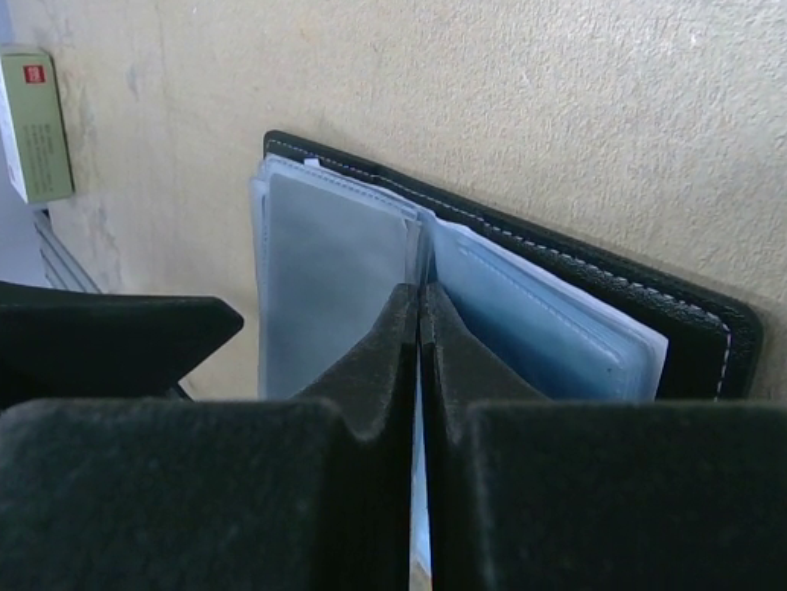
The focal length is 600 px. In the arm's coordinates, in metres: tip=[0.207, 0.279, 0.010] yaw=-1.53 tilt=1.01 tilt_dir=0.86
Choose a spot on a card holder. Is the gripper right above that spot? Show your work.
Card holder: at (714, 332)
Where the gripper would land: (438, 291)
Error right in the image ≈ 0.071 m
Error up in the image ≈ 0.014 m, ignoring height (the point only appears below the landing spot because of the viewpoint)
Image right, in the arm's axes = (cos(yaw), sin(yaw)) = (cos(-1.53), sin(-1.53)) = (0.041, -0.999)
Image up, in the arm's axes = (-sin(yaw), cos(yaw)) = (0.999, 0.041)
Move = error right × image right + error up × image up = 0.071 × (0.041, -0.999) + 0.014 × (0.999, 0.041) = (0.017, -0.070) m
Goal = tip + move = (0.207, 0.279) + (0.017, -0.070) = (0.224, 0.209) m
Distance to move = √(0.017² + (-0.070)²) = 0.072 m
Lined up (within 0.02 m)? 0.072 ≥ 0.02, so no
